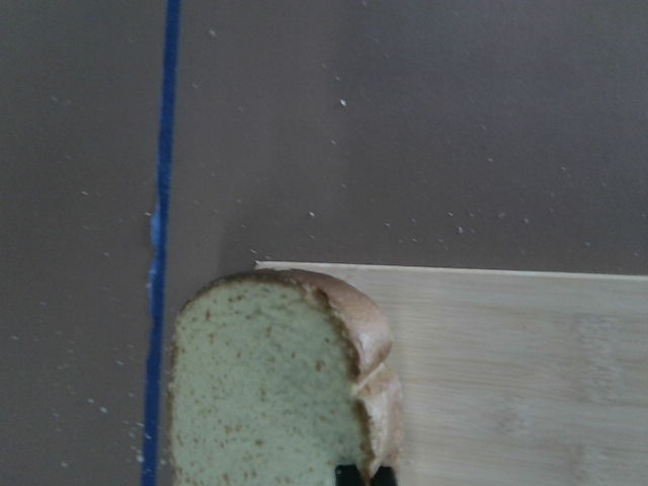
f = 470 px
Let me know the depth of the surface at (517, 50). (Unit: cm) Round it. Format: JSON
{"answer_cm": 25}
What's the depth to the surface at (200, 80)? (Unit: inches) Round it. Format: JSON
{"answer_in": 12}
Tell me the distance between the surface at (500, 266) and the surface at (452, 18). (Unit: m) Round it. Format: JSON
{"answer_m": 0.14}
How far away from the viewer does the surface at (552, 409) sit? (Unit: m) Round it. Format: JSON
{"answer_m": 0.22}
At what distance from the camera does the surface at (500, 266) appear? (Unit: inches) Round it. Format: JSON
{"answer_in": 10}
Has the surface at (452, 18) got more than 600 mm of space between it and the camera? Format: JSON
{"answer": false}
